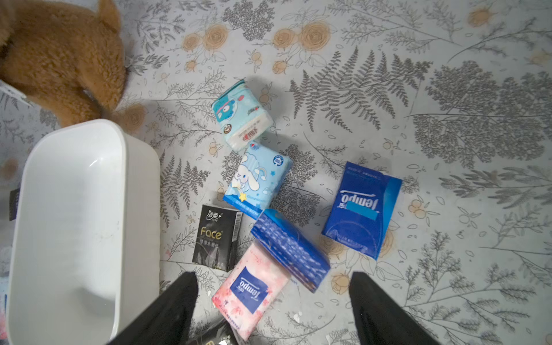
**Question:** Work out how far the teal packet at (240, 114) is from the storage box at (68, 224). I need it in cm. Reply in plain English.
**Answer:** distance from the teal packet at (240, 114) to the storage box at (68, 224) is roughly 30.2 centimetres

**Question:** nearer the camera? the teal packet at (240, 114) or the storage box at (68, 224)
Reply in plain English.
**Answer:** The nearer to the camera, of the teal packet at (240, 114) and the storage box at (68, 224), is the teal packet.

**Question:** For this image, is the point at (52, 72) less than 20 centimetres away from the camera? Answer yes or no.
**Answer:** no

**Question:** From the camera, how far is the point at (345, 314), in cm? Reply in plain English.
**Answer:** Seen from the camera, the point at (345, 314) lies at a depth of 19.7 centimetres.

